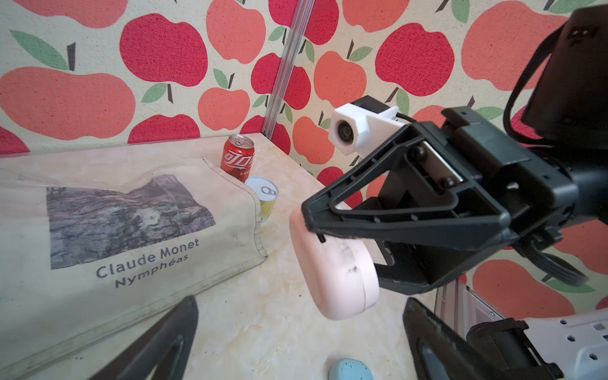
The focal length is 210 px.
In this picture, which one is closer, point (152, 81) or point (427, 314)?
point (427, 314)

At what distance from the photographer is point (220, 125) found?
0.706 meters

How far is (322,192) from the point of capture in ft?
0.410

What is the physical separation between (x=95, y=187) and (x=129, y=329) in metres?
0.240

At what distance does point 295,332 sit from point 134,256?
24.0cm

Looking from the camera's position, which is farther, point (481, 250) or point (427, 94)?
point (427, 94)

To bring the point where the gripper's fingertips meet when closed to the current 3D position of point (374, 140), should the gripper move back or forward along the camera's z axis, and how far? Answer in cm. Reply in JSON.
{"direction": "forward", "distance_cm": 5.7}

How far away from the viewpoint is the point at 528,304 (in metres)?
0.513

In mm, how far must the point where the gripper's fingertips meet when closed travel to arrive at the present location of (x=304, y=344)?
274

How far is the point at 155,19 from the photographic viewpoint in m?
0.443

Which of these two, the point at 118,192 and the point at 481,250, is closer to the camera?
the point at 481,250

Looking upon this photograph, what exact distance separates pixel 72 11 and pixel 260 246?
49.3cm

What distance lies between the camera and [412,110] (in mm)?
566

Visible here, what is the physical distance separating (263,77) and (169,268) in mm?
642

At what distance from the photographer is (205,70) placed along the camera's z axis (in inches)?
22.70

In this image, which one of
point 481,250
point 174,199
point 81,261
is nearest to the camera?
point 481,250

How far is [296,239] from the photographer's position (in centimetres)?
12.8

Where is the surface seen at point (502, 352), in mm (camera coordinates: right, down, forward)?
(258, 198, 270)

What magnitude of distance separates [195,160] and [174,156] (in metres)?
0.085

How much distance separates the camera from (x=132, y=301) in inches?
10.00

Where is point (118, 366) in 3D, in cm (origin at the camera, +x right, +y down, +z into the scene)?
(-5.1, 4.8, 6.0)

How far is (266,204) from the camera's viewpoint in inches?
17.10

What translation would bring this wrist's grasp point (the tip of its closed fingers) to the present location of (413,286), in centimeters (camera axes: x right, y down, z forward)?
(7.0, 0.7, 3.6)

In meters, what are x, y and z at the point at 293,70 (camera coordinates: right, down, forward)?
(-0.025, -0.389, 0.761)

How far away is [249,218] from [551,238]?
350 millimetres

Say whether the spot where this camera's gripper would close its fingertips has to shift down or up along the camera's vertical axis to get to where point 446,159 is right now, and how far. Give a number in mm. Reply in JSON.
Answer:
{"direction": "up", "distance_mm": 64}

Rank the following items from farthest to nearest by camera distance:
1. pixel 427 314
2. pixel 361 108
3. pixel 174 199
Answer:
pixel 174 199 > pixel 361 108 > pixel 427 314
